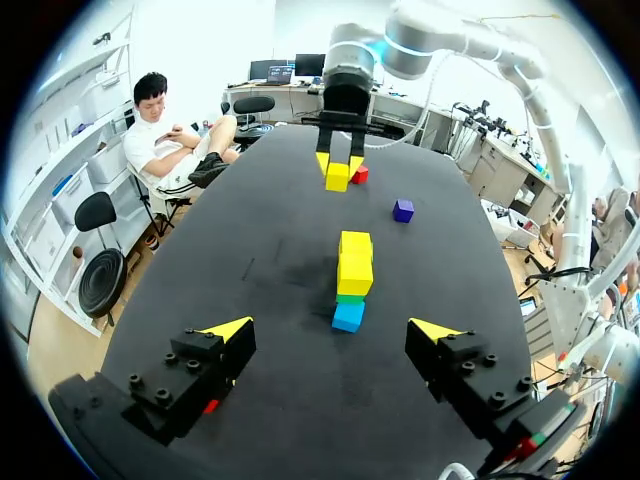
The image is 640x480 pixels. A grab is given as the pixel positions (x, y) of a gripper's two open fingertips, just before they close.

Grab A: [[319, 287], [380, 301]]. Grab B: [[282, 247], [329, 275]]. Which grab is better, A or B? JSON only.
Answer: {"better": "A", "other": "finger_hits_object"}

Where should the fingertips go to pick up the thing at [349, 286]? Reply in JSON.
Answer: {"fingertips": [[327, 269], [374, 274]]}

